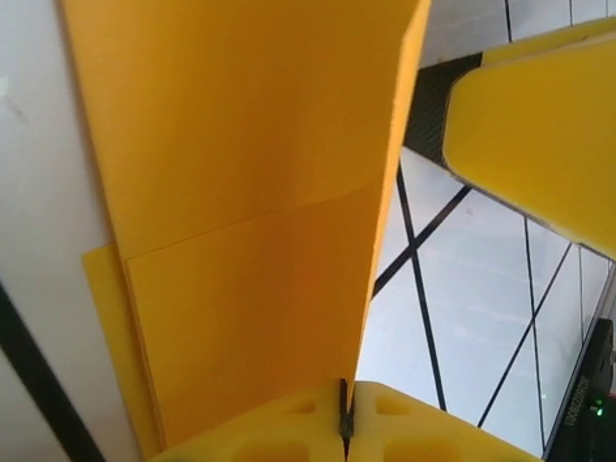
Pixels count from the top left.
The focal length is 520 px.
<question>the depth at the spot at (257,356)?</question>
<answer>about 4.3 inches</answer>
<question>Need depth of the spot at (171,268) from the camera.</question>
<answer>about 3.6 inches</answer>
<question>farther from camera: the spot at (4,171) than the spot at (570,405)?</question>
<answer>nope</answer>
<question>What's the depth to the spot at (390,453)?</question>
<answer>about 2.7 inches</answer>
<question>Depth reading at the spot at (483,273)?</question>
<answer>about 7.9 inches</answer>
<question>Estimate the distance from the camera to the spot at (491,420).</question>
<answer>about 8.8 inches</answer>
